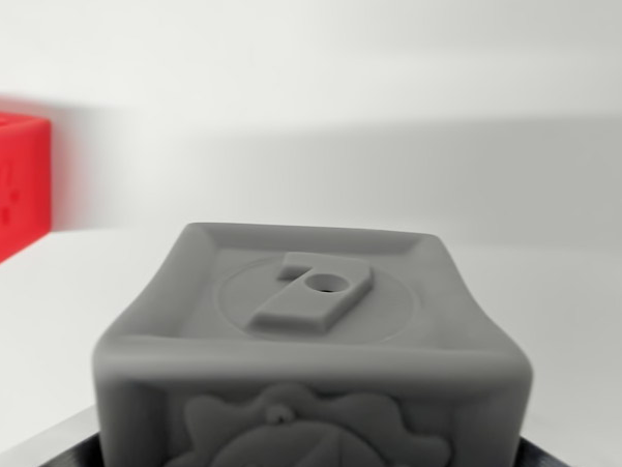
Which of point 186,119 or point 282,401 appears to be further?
point 186,119

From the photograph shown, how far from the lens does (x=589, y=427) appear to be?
27.2 cm

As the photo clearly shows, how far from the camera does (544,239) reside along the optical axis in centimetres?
24.4

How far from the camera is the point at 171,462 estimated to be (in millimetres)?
75

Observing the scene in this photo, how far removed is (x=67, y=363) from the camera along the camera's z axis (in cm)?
26.8

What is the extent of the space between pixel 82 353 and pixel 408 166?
0.18 metres

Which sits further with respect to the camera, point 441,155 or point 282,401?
point 441,155

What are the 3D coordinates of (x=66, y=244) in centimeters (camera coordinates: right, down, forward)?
(-11.4, 0.5, 25.0)

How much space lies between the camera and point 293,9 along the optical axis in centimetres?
21.9

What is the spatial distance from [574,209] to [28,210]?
24.1cm

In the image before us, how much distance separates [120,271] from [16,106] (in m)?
0.09

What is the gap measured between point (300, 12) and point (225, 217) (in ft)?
0.31

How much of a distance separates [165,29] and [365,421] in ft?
0.66

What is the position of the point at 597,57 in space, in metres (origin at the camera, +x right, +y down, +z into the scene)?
(0.122, -0.075, 0.222)

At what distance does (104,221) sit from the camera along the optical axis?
0.25 m

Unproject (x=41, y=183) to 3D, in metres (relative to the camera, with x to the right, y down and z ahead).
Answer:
(-0.117, -0.022, 0.233)

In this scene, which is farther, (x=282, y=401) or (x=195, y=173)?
(x=195, y=173)

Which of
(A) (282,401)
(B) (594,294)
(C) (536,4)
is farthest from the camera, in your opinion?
(B) (594,294)

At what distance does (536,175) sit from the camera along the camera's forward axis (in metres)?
0.24

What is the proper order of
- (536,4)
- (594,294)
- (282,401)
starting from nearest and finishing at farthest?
1. (282,401)
2. (536,4)
3. (594,294)

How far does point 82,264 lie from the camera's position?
253mm

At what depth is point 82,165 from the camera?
0.785ft

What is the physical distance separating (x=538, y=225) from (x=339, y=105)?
10.8 cm
